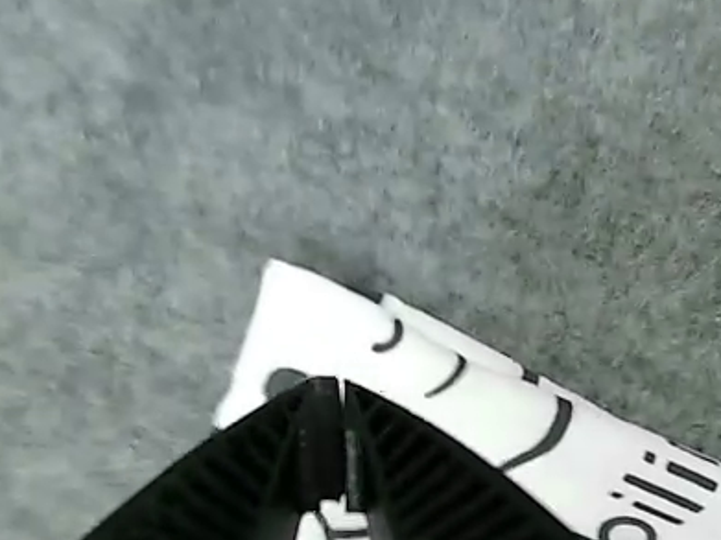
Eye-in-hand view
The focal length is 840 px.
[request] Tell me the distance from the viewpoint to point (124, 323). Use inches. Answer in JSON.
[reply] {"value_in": 7.0}
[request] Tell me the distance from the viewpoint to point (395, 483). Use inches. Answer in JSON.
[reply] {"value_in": 4.2}
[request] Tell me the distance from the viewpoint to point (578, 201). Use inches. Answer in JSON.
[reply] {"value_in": 7.0}
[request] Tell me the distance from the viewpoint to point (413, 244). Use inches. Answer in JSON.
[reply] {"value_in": 7.0}
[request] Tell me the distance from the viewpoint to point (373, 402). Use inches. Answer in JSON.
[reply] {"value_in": 5.0}
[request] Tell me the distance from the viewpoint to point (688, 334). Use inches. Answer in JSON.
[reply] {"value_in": 7.3}
